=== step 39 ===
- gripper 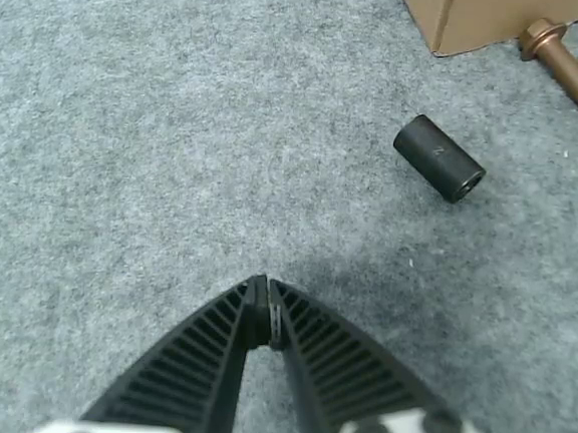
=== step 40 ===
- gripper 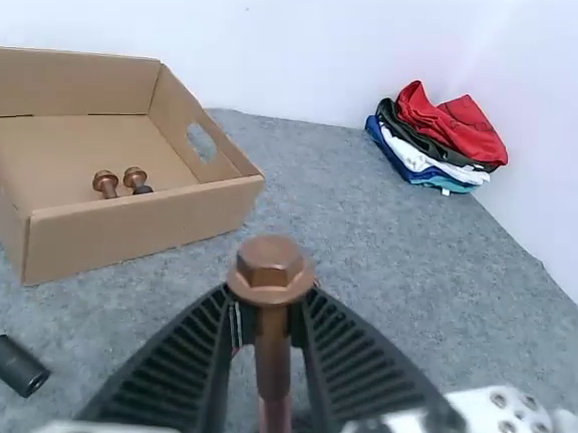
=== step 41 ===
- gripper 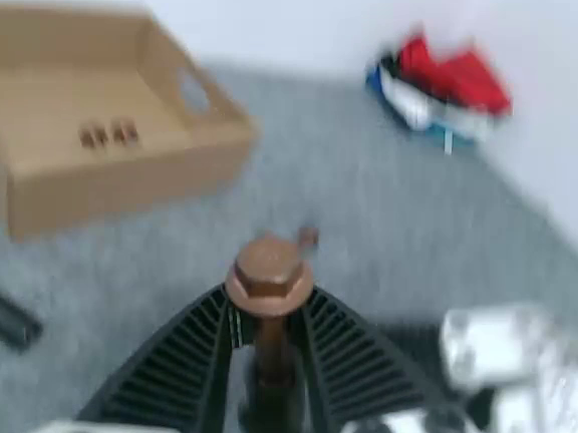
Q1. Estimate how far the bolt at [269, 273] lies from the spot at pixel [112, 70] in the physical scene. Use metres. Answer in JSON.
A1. {"value_m": 0.427}

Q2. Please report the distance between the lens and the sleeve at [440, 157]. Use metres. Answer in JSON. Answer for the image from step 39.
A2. {"value_m": 0.173}

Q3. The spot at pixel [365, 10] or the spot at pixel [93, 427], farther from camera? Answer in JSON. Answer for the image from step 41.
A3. {"value": "spot at pixel [365, 10]"}

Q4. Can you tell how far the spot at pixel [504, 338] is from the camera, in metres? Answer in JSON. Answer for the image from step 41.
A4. {"value_m": 0.140}

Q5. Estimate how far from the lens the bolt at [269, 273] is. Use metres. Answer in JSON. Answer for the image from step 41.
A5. {"value_m": 0.102}

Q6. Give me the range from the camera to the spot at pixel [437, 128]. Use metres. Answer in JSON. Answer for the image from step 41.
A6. {"value_m": 0.656}

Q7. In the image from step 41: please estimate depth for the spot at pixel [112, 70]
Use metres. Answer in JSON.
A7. {"value_m": 0.458}

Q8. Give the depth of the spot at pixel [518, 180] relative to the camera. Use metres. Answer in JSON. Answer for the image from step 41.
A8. {"value_m": 0.686}

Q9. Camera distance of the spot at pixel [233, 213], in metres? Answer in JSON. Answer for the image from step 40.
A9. {"value_m": 0.403}

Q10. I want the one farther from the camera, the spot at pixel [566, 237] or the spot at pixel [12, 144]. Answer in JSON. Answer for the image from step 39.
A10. {"value": "spot at pixel [12, 144]"}

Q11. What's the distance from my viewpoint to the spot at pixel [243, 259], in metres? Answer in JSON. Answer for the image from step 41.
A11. {"value_m": 0.106}

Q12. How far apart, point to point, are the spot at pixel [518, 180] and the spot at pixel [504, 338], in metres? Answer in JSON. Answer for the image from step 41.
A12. {"value_m": 0.622}

